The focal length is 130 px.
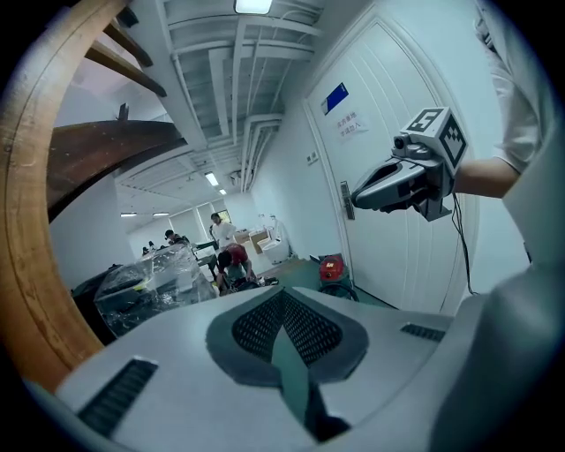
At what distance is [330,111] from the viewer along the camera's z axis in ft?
2.790

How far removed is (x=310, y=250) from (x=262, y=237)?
7.552 feet

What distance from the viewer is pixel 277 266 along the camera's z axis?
297.8 cm

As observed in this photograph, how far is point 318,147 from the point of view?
1.163 meters

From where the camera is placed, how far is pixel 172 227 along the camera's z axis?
487.5 centimetres

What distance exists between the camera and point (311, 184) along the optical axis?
157.4 centimetres

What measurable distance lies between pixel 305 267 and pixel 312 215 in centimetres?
100.0

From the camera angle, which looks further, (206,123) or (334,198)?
(206,123)

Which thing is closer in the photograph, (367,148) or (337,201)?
(367,148)

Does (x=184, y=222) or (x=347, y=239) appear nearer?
(x=347, y=239)

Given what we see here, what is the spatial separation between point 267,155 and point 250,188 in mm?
2608

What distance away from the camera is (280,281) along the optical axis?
2140 mm

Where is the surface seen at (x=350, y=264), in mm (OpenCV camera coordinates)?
(735, 450, 1326)

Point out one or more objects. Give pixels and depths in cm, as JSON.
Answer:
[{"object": "red vacuum cleaner", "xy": [332, 267], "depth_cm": 119.3}]

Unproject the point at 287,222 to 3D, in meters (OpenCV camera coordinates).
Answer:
(0.104, -0.028, 2.924)

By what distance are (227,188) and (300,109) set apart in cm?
423.3

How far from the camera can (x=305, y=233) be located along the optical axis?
2.254 meters

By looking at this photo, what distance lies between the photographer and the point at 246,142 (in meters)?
1.937
